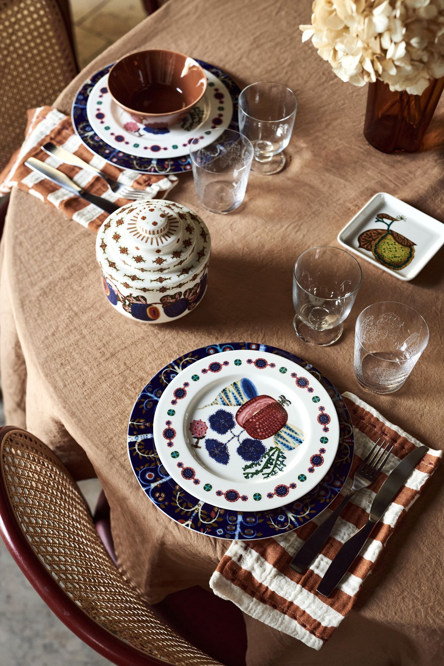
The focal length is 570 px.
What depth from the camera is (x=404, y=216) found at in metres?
0.95

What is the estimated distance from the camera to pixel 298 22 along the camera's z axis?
1230 mm

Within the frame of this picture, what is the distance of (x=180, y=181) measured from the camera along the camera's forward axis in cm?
99

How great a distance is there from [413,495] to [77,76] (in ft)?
3.29

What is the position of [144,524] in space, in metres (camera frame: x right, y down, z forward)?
(-0.09, 0.23, 0.70)

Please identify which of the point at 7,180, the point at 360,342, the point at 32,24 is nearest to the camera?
the point at 360,342

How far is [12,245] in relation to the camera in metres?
0.91

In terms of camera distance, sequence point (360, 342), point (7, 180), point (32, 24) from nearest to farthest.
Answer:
point (360, 342) < point (7, 180) < point (32, 24)

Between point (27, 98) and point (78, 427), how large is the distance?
37.0 inches

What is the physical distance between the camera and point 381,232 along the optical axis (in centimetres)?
94

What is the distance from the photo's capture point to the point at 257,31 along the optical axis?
1219 millimetres

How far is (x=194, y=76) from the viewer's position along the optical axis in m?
1.03

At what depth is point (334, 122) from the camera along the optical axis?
1077 millimetres

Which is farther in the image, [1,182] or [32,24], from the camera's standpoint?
[32,24]

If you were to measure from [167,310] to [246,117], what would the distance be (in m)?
0.41

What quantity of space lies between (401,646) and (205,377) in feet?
1.32

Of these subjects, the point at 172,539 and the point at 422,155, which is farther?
the point at 422,155

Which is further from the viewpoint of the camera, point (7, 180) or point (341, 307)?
point (7, 180)

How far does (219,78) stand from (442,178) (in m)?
0.46

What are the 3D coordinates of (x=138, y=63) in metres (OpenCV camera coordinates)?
(-0.15, -0.49, 1.04)

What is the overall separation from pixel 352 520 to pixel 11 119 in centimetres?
118

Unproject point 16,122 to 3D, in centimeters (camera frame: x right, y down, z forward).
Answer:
(-49, -50, 136)

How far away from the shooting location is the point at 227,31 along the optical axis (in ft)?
3.96
